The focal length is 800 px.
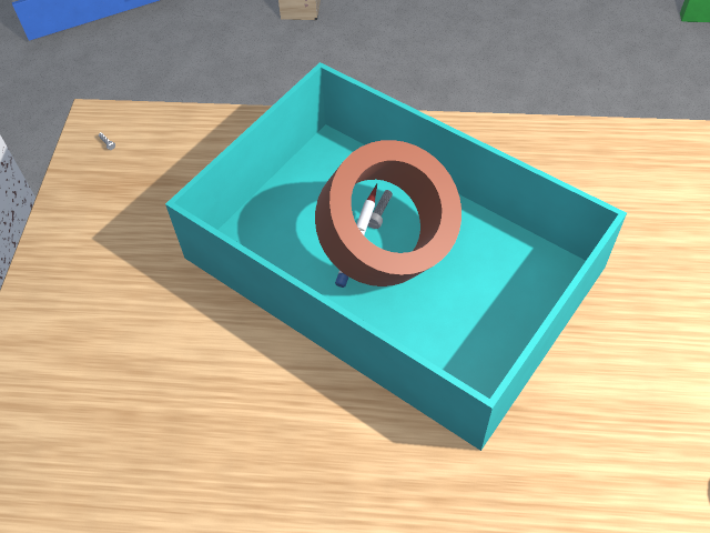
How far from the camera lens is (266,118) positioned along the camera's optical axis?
0.69 meters

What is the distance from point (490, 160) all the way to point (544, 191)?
0.167 ft

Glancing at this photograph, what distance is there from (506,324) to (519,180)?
0.391 feet

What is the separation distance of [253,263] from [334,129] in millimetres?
219

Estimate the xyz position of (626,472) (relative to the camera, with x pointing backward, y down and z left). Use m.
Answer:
(-0.577, 0.148, -0.196)

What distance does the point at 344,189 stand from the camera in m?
0.62

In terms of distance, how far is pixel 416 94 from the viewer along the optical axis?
202.4 centimetres

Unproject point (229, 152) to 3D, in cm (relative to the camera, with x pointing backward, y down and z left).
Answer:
(-66.4, -9.4, 10.5)

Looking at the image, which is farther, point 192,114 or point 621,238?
point 192,114

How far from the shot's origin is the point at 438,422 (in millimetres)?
601

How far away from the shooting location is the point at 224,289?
67.7 cm

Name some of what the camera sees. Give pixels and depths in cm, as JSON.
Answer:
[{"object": "bolt", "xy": [379, 210], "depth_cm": 70.3}]

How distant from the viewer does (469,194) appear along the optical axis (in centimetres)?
71.4

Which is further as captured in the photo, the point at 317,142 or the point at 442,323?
the point at 317,142

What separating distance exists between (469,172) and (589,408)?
0.22 m

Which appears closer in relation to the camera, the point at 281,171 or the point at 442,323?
the point at 442,323

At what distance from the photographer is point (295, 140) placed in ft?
2.44

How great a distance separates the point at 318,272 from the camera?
2.231 feet
